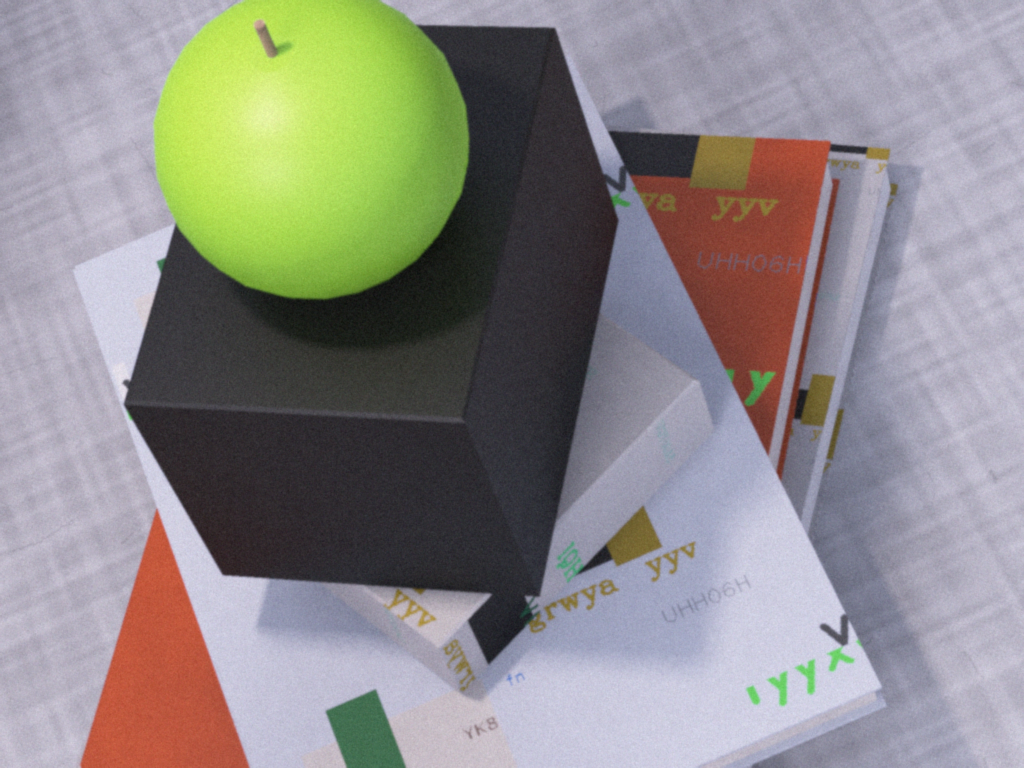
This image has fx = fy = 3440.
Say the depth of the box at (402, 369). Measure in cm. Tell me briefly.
The camera is 75.1cm from the box at (402, 369).

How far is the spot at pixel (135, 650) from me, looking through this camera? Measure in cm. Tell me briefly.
It's about 86.3cm away.

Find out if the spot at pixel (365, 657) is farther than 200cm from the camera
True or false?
false

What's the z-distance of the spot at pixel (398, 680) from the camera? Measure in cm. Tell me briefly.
I'd estimate 83.0cm.

